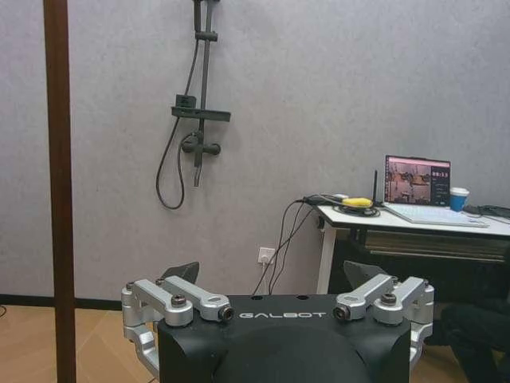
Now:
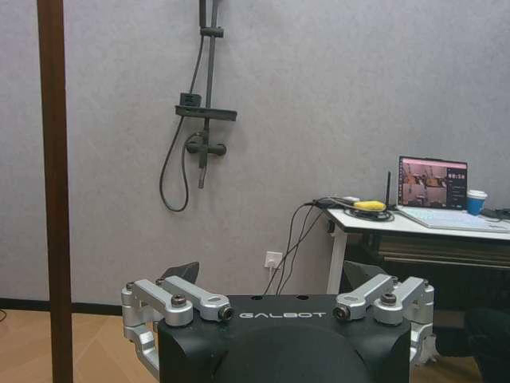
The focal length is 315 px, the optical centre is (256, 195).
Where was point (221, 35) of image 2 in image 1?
[215, 39]
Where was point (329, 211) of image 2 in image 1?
[319, 207]
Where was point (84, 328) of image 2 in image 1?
[84, 322]
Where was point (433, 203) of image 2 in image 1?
[417, 199]
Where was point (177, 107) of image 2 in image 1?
[173, 108]
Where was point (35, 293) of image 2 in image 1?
[35, 289]
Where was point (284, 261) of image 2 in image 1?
[276, 255]
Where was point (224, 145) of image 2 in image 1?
[218, 145]
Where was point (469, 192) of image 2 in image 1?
[452, 190]
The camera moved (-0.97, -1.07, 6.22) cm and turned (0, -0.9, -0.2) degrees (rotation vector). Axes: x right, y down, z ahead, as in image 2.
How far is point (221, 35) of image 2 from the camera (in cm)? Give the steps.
In image 1: (215, 39)
Lens distortion: small
With the camera's turn undone = (215, 39) rotated by (0, 0.9, 0.2) degrees = (221, 39)
Disparity in y = 39 − 35 = 4 px, too small to triangulate
Estimated depth ≈ 141.1 cm
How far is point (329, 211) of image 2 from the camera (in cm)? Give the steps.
In image 1: (319, 207)
Lens distortion: small
With the camera's turn undone = (319, 207) rotated by (0, 0.9, 0.2) degrees = (324, 207)
Disparity in x = 324 − 329 = -5 px, too small to triangulate
Estimated depth ≈ 132.1 cm
